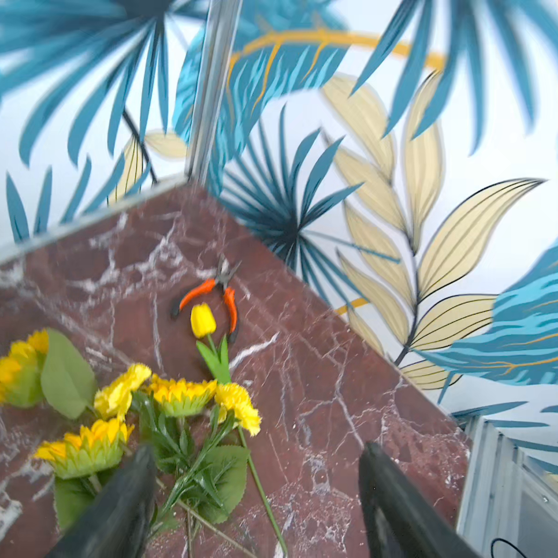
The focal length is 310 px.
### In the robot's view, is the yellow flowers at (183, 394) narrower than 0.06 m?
yep

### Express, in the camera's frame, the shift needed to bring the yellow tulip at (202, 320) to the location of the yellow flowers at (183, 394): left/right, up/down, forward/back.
0.005 m to the left; 0.070 m down; 0.093 m back

